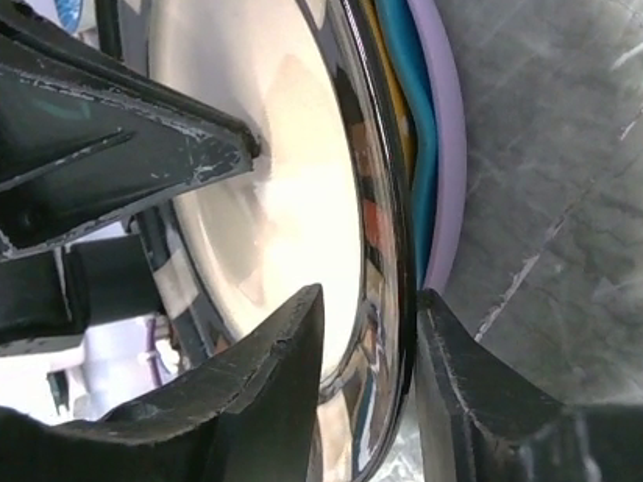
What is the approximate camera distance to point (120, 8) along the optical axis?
265mm

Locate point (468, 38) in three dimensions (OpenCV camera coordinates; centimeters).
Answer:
(4.8, -6.6, 19.5)

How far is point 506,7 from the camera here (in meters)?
0.180

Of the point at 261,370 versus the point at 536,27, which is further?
the point at 536,27

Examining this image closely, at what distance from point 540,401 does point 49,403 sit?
101.1cm

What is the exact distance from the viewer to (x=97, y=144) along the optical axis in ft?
0.635

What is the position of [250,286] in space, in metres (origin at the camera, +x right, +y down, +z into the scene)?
(-0.028, 0.018, 0.250)

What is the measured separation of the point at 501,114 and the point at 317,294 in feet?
0.303

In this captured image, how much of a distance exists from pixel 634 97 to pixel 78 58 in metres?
0.161

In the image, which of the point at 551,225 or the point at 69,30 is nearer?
the point at 551,225

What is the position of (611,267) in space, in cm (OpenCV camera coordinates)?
(8.0, 0.7, 16.2)

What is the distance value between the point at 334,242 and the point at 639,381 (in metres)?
0.094

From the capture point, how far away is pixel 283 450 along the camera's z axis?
0.317 feet

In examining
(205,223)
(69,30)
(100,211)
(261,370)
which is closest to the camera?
(261,370)

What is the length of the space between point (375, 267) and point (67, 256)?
352 mm

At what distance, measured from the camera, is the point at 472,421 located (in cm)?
6.9

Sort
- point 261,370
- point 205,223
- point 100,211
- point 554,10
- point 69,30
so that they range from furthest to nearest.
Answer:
1. point 69,30
2. point 205,223
3. point 100,211
4. point 554,10
5. point 261,370

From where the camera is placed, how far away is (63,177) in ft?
0.666

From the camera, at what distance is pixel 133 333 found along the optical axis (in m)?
0.629

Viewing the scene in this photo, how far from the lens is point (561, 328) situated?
180 mm

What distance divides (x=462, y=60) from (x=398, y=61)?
0.130ft

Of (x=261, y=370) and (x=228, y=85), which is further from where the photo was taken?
(x=228, y=85)

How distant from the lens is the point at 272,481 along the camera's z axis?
89 millimetres
